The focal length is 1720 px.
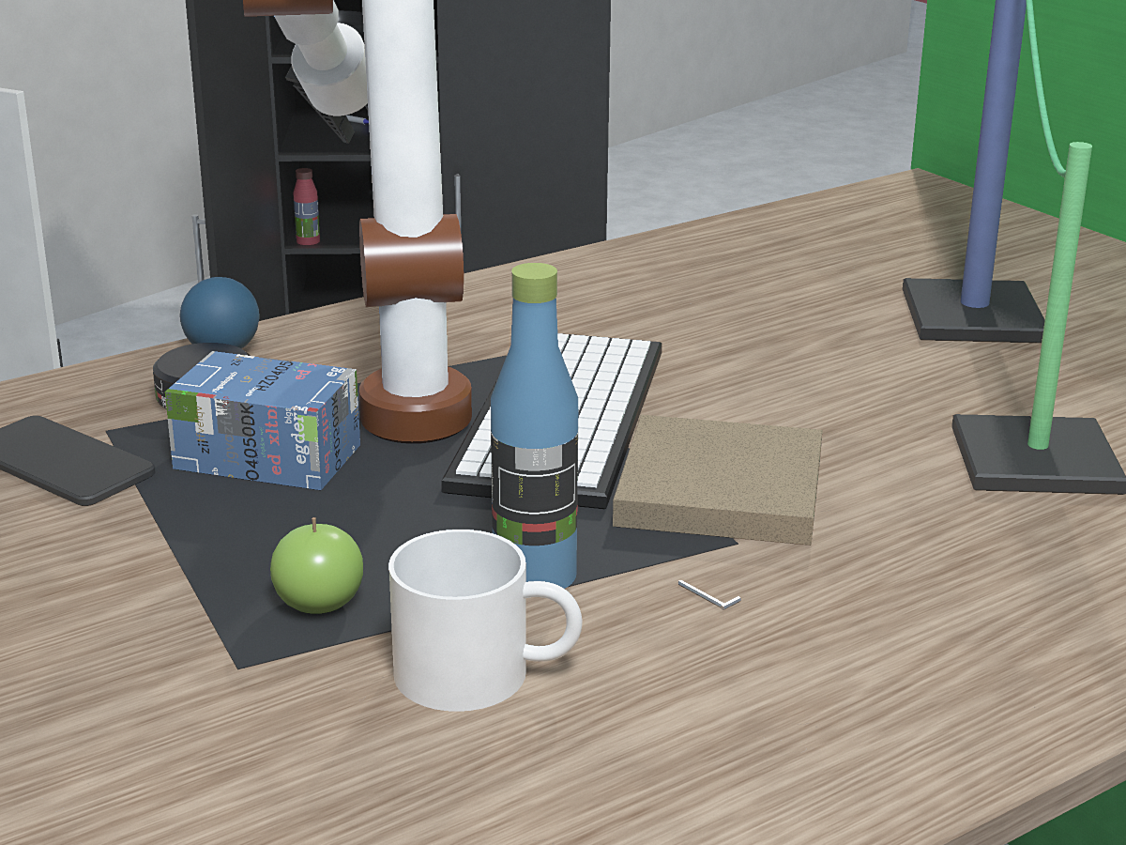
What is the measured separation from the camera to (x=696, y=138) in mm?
5125

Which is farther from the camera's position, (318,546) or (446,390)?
(446,390)

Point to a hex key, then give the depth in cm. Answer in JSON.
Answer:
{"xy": [708, 597], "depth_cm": 119.8}

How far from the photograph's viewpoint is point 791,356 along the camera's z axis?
1.58m

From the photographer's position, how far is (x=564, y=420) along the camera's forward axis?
1.15 metres

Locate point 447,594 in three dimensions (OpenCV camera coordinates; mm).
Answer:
(-77, 114, 1139)

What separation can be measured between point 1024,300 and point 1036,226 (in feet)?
0.88

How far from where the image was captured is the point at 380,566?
1.24 m

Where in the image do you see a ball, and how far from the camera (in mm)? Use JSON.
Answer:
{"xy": [220, 313], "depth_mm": 1531}

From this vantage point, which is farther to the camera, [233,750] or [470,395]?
[470,395]

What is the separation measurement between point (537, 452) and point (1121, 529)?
0.47m

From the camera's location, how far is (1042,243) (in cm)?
185.6

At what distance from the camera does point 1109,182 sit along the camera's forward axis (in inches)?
73.24

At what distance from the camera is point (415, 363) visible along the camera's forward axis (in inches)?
55.09

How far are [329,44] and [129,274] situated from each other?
8.054 ft

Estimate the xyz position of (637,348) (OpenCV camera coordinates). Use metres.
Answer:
(0.067, -0.066, 1.549)

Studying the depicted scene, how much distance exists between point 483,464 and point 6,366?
1.38 m

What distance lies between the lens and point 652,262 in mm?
1797

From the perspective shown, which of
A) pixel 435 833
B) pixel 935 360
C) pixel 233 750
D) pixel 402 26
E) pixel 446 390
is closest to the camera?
pixel 435 833
